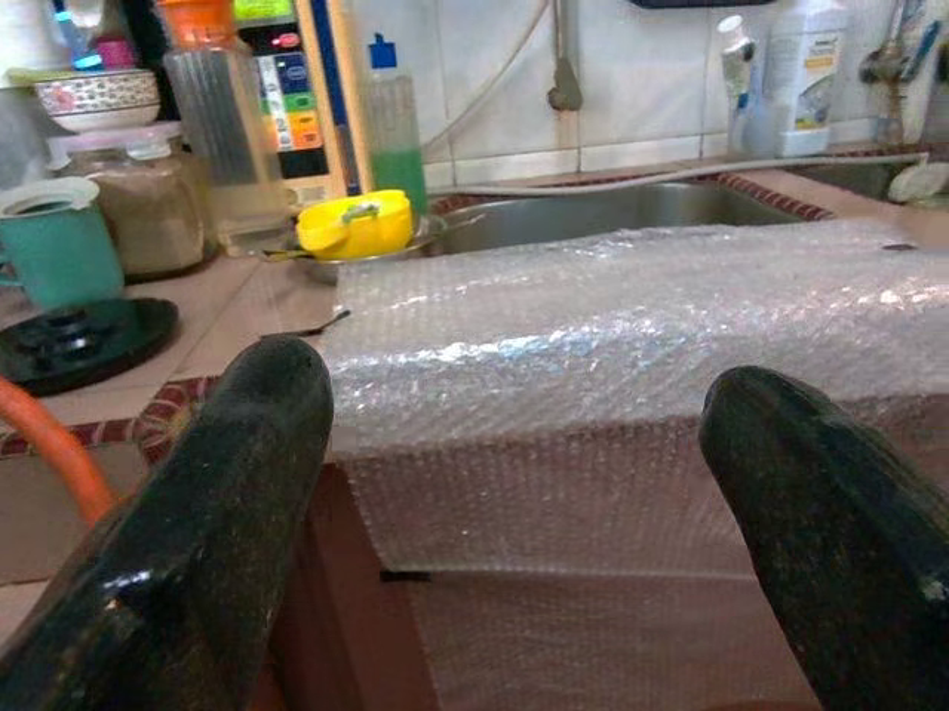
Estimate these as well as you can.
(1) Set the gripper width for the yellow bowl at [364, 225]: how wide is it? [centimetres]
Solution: 5.1 centimetres
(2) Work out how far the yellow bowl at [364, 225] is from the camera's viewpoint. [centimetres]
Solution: 53.6 centimetres
